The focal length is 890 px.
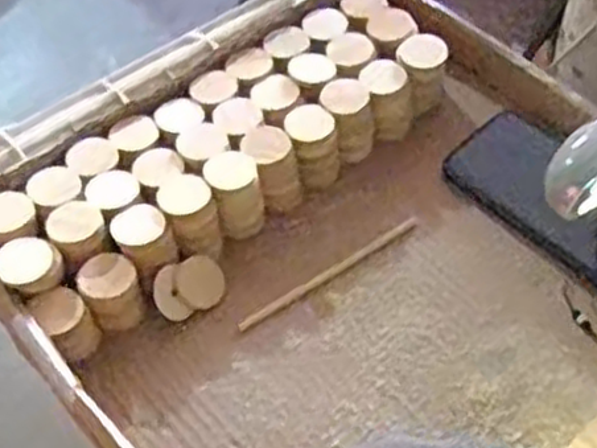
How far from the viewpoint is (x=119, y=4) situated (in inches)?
70.02

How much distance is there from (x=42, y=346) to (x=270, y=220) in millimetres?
176

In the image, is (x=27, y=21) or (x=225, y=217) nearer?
(x=225, y=217)

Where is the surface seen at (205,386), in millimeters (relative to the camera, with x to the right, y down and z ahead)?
(-57, 100, 551)

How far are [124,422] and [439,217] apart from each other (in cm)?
25.9

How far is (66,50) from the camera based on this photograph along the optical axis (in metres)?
1.774

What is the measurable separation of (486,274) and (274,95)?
198 millimetres

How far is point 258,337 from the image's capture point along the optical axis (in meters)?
0.574

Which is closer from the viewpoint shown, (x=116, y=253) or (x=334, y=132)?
(x=116, y=253)

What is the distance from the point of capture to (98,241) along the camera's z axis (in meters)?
0.571

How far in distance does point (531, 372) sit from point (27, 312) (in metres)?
0.315

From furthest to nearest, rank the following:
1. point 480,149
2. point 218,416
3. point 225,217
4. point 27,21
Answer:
point 27,21
point 480,149
point 225,217
point 218,416

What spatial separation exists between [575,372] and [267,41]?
12.95 inches

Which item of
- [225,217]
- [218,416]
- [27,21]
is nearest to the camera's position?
[218,416]

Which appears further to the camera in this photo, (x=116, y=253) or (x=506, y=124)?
(x=506, y=124)

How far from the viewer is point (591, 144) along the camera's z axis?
411 millimetres

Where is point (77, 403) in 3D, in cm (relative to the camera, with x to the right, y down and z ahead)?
(-12.5, 10.1, 50.3)

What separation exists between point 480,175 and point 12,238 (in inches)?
12.81

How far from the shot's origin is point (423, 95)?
666 mm

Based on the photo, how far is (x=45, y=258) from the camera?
1.845 ft

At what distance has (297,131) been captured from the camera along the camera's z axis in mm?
627

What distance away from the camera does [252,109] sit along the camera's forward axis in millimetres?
646

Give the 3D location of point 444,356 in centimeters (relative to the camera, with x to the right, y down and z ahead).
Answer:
(9.3, 8.4, 56.7)
